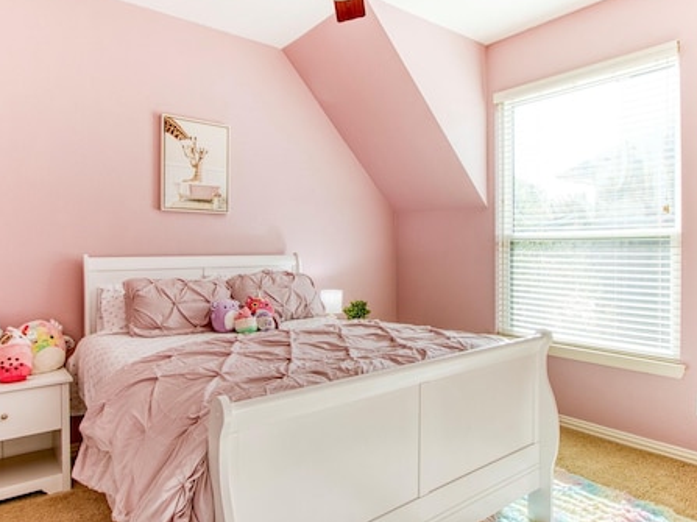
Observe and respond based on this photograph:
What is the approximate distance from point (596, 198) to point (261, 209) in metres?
2.24

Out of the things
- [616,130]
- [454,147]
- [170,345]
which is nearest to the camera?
[170,345]

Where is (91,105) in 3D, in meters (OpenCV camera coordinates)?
(-1.47, -0.90, 2.94)

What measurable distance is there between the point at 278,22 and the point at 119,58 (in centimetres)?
99

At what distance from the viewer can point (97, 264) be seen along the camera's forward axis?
2892 mm

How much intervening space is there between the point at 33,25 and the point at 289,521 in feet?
9.37

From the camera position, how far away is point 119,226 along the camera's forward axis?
3.05m

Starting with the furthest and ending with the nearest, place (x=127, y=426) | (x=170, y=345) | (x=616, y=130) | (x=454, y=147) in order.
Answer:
(x=454, y=147), (x=616, y=130), (x=170, y=345), (x=127, y=426)

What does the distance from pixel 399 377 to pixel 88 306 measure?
2.03 meters

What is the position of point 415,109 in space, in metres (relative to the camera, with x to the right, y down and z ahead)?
(0.46, -1.03, 3.35)

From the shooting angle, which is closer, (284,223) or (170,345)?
(170,345)

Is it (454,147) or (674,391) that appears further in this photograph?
(454,147)

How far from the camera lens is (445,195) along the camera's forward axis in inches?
150

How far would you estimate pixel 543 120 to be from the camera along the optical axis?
328cm

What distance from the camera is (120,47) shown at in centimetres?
303

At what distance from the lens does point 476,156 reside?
140 inches

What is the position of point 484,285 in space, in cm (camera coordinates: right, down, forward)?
(102, 19, 369)

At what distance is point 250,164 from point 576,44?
2277mm

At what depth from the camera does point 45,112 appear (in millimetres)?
2806

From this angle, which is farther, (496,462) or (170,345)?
(170,345)

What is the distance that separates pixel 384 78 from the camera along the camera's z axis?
3.32 meters

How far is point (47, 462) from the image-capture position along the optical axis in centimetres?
265

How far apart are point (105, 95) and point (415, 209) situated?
2.39m
